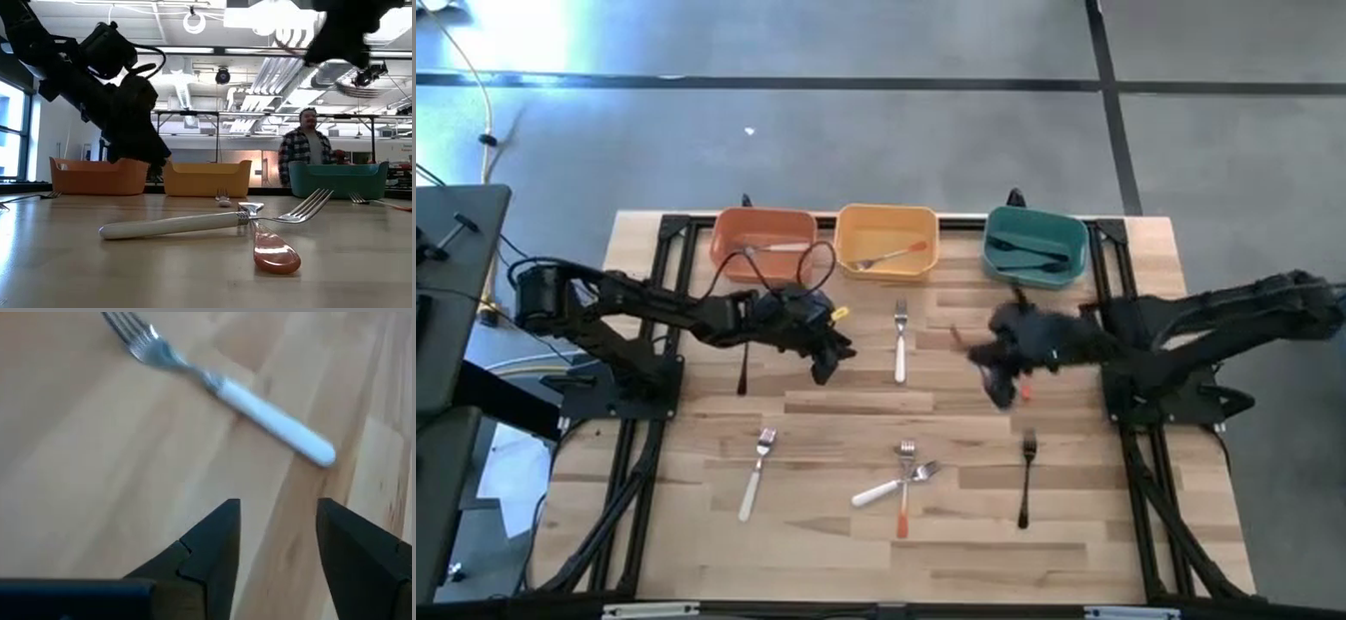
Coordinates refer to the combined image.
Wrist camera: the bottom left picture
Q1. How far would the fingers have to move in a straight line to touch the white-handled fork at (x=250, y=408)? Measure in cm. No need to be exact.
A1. approx 11 cm

